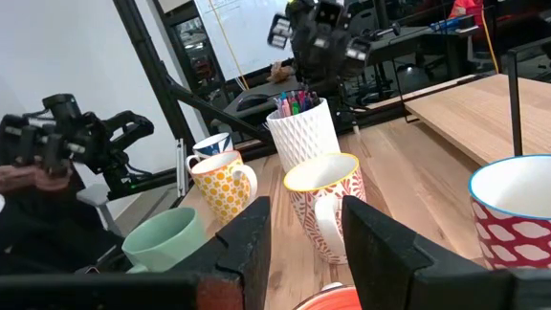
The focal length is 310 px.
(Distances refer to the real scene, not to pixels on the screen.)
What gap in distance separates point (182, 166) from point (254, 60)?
2654mm

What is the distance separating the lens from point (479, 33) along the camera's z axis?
2.251m

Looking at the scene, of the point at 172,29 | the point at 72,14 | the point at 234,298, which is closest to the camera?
the point at 234,298

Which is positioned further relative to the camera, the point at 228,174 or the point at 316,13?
the point at 316,13

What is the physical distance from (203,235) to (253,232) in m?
0.310

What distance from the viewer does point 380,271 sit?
0.075 meters

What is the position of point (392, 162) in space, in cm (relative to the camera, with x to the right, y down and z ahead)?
(20.2, 1.2, 53.1)

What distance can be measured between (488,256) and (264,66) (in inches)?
125.05

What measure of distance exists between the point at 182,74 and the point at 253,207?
3.736m

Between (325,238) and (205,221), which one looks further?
(205,221)

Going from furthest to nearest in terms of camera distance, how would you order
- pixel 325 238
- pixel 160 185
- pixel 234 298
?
pixel 160 185 → pixel 325 238 → pixel 234 298

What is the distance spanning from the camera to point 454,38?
7.841ft

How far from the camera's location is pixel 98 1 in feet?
8.251

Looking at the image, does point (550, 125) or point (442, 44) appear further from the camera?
point (442, 44)

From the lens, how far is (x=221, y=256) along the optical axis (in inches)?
2.52

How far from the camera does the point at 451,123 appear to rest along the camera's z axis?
1.594ft

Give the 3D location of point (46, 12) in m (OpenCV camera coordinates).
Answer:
(-1.671, -1.036, 2.282)

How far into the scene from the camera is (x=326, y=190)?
302 mm

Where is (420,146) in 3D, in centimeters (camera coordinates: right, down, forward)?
(25.9, -1.4, 55.0)

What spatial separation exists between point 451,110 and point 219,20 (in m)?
3.044

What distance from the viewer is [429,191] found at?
0.418 m

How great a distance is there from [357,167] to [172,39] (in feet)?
11.859

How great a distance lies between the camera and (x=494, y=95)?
0.534 meters
